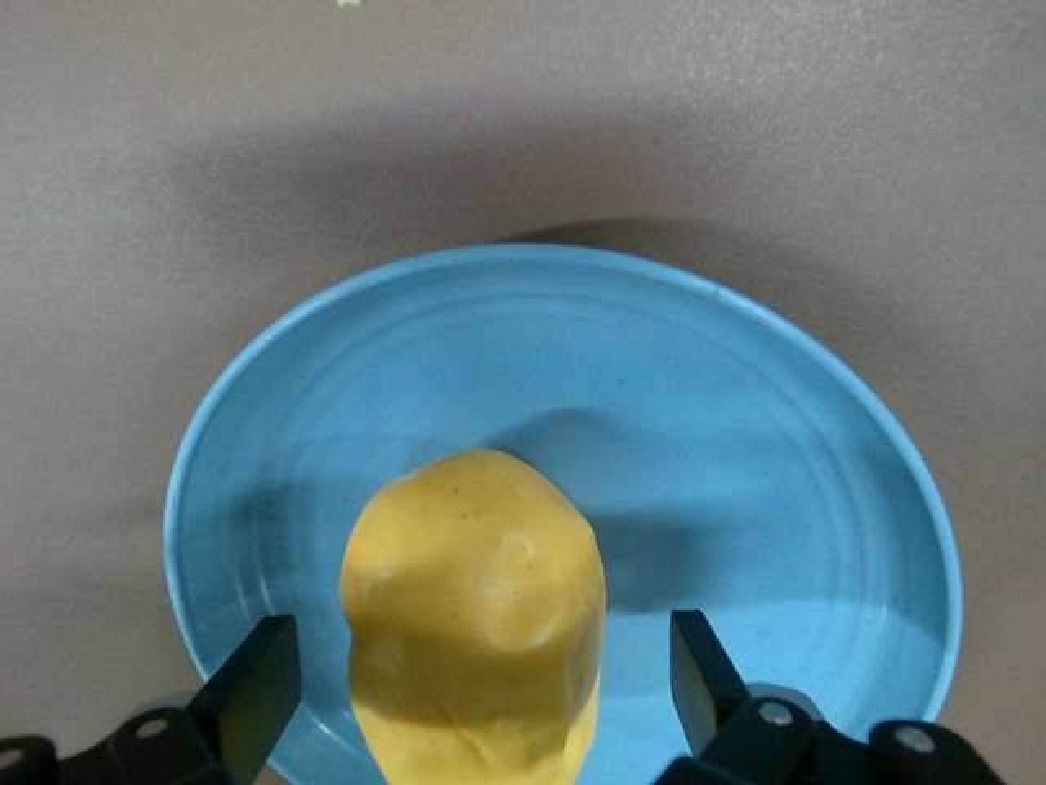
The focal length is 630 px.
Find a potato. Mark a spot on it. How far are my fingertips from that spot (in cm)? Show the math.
Where the fingertips would meet: at (485, 625), depth ≈ 16.4 cm
Potato: at (473, 620), depth ≈ 12.7 cm
Forward = object depth − fingertip depth = 12.7 − 16.4 = -3.7 cm
Right of the fingertips ≈ 0.0 cm
Down from the fingertips ≈ -1.4 cm
Distance = √(forward² + right² + down²) = √((-3.7)² + 0.0² + (-1.4)²) = 4.0 cm
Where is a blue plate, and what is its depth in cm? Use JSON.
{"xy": [785, 457], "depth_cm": 15.1}
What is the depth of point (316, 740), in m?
0.197
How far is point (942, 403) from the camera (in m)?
0.150
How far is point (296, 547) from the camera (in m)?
0.181
